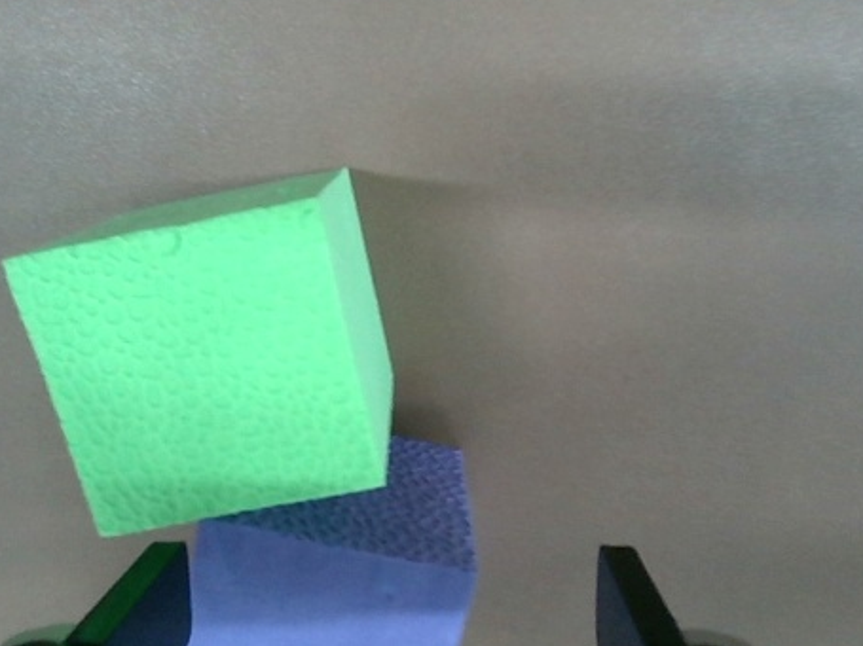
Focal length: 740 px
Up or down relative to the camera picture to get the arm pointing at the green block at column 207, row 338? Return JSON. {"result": "up"}
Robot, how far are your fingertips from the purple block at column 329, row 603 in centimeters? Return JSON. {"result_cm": 1.5}
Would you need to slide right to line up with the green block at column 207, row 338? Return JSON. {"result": false}
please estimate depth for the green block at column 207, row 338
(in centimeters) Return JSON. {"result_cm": 13.9}
